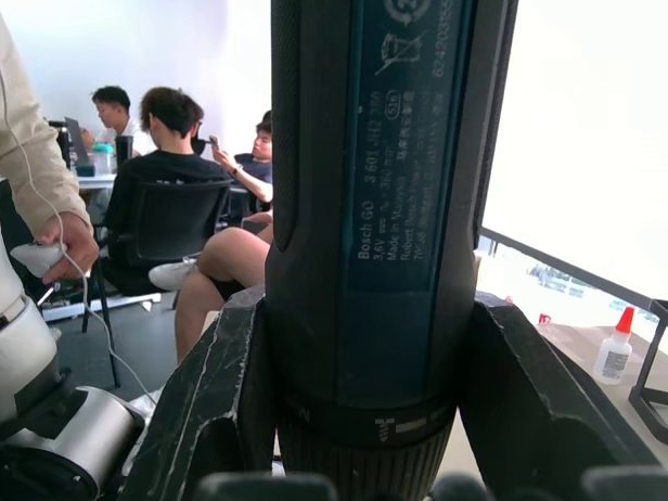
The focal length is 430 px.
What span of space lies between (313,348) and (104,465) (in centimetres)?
27.4

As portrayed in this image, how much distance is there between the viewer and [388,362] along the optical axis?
69 mm

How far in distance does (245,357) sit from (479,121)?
48 millimetres

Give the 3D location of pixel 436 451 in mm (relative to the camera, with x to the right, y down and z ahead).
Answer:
(20, 39, 83)

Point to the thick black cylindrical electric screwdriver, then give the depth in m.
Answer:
(380, 206), 0.060 m

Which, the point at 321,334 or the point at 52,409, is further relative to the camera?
the point at 52,409

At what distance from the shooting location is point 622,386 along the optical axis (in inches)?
24.46

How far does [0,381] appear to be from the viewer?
25.6 centimetres

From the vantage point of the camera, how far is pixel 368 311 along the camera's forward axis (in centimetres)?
6.5

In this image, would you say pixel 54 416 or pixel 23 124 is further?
pixel 23 124

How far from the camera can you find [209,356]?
6.5 centimetres

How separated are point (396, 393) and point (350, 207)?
3.3 centimetres

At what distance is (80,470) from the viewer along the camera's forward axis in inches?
10.23

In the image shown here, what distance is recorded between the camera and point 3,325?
263 mm

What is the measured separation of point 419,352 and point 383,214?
2.5 cm

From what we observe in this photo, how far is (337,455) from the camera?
0.077 meters

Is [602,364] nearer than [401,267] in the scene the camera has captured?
No

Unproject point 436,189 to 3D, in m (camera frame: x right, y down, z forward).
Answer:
(0.015, -0.009, 0.061)
